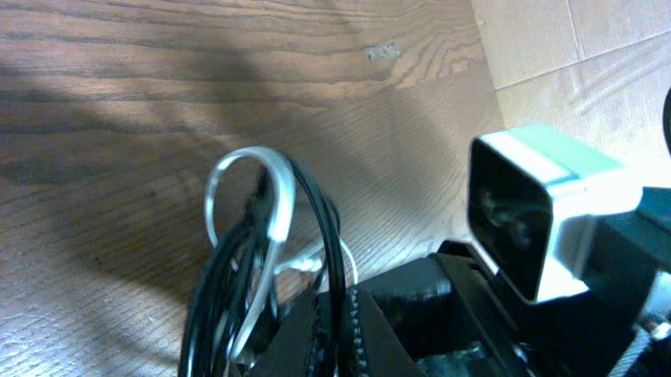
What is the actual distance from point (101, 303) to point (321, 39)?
0.260 m

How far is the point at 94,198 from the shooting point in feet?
0.500

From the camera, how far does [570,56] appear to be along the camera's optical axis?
730mm

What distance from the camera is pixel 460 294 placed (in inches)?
5.03

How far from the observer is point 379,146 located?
1.163 ft

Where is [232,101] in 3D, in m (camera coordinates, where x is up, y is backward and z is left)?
(0.057, -0.220, 0.068)

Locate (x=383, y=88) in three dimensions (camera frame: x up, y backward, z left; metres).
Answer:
(0.113, -0.384, -0.051)

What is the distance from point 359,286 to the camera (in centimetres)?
12.6

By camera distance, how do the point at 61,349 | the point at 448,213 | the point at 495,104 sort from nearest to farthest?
the point at 61,349 → the point at 448,213 → the point at 495,104

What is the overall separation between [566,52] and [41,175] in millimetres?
904

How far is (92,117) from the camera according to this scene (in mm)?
157

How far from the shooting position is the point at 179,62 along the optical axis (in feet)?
0.641

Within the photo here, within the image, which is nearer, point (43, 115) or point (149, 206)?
point (43, 115)

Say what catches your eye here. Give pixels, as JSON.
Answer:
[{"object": "black cable", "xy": [326, 224]}, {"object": "white cable", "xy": [275, 178]}]

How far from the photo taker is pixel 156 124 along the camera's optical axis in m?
0.179

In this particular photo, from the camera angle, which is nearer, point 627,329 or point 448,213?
point 627,329

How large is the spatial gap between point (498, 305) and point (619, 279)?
57mm

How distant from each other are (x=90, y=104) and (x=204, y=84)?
65 mm
